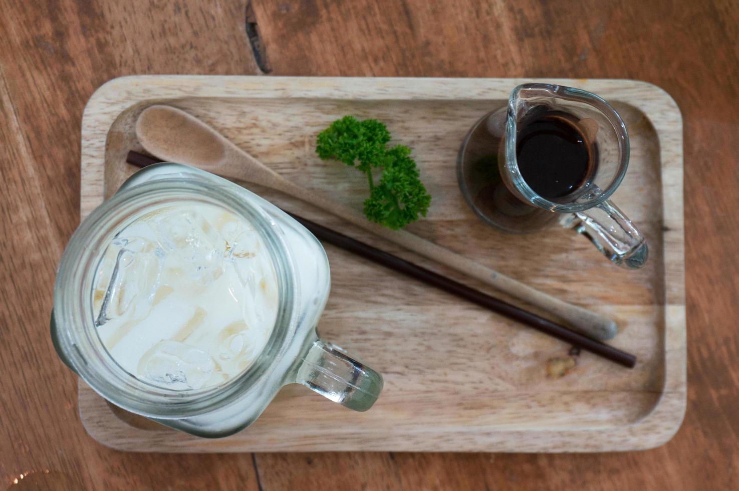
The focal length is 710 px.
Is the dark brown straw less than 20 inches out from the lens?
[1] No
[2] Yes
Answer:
[2]
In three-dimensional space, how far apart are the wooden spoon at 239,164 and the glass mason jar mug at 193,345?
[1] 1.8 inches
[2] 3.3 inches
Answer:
[2]
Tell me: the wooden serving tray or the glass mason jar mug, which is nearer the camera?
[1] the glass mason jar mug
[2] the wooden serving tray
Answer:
[1]
